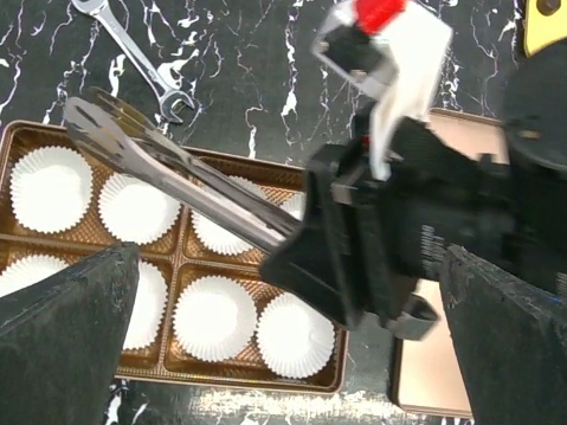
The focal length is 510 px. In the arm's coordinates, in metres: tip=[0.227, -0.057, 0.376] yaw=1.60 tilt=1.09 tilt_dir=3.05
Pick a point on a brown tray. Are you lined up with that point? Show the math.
Brown tray: pixel (176, 253)
Spot straight below the gripper: (208, 286)
Gap right in the image ≈ -0.029 m
Gap up in the image ≈ 0.027 m
Image right, in the arm's axes = (cos(yaw), sin(yaw)) = (cos(1.60), sin(1.60)) = (-0.029, 1.000)
Image up, in the arm's axes = (-sin(yaw), cos(yaw)) = (-1.000, -0.029)
Move = gap right × image right + gap up × image up = -0.029 × (-0.029, 1.000) + 0.027 × (-1.000, -0.029) = (-0.026, -0.030) m
Target = tip + move = (0.227, -0.057) + (-0.026, -0.030) = (0.201, -0.087) m
Distance to move = √((-0.026)² + (-0.030)²) = 0.040 m
Lined up (within 0.02 m)? 0.040 ≥ 0.02, so no
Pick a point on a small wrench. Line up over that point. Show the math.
Small wrench: pixel (173, 97)
Spot straight below the gripper: (208, 286)
Gap right in the image ≈ -0.040 m
Gap up in the image ≈ 0.187 m
Image right, in the arm's axes = (cos(yaw), sin(yaw)) = (cos(1.60), sin(1.60)) = (-0.029, 1.000)
Image up, in the arm's axes = (-sin(yaw), cos(yaw)) = (-1.000, -0.029)
Move = gap right × image right + gap up × image up = -0.040 × (-0.029, 1.000) + 0.187 × (-1.000, -0.029) = (-0.186, -0.045) m
Target = tip + move = (0.227, -0.057) + (-0.186, -0.045) = (0.041, -0.102) m
Distance to move = √((-0.186)² + (-0.045)²) = 0.191 m
Already lined up (within 0.02 m)? 0.191 ≥ 0.02, so no
